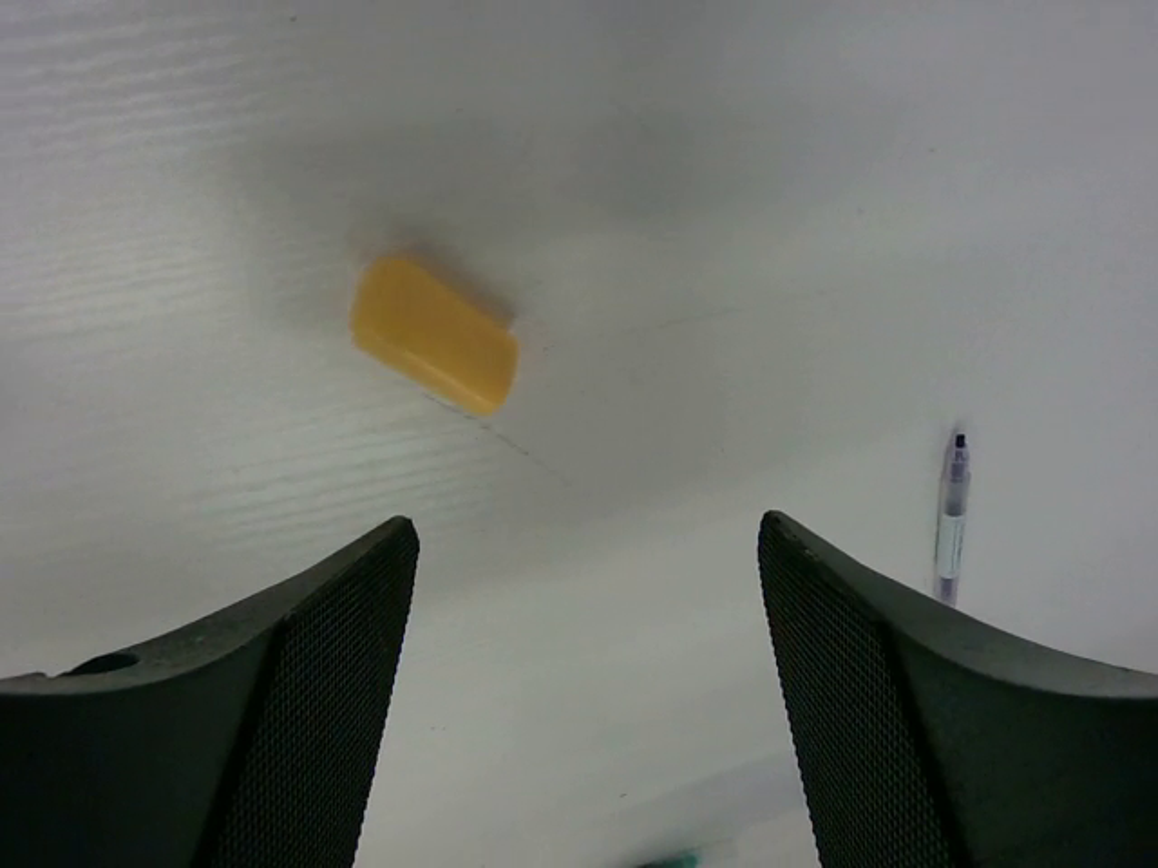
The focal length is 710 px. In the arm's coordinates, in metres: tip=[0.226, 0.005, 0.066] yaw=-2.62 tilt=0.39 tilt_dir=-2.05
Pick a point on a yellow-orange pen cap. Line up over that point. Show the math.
Yellow-orange pen cap: pixel (435, 335)
Spot straight below the gripper: (510, 375)
Gap right in the picture ≈ -0.020 m
Gap up in the picture ≈ 0.028 m
Picture right, in the arm's axes = (cos(yaw), sin(yaw)) = (cos(-2.62), sin(-2.62)) = (-0.867, -0.498)
Picture up, in the arm's axes = (-sin(yaw), cos(yaw)) = (0.498, -0.867)
Move = gap right · picture right + gap up · picture up = -0.020 · (-0.867, -0.498) + 0.028 · (0.498, -0.867) = (0.031, -0.014) m
New position = tip + move = (0.226, 0.005) + (0.031, -0.014) = (0.257, -0.009) m
Length of the move = √(0.031² + (-0.014)²) = 0.034 m
Already lined up (within 0.02 m)? 0.034 ≥ 0.02, so no
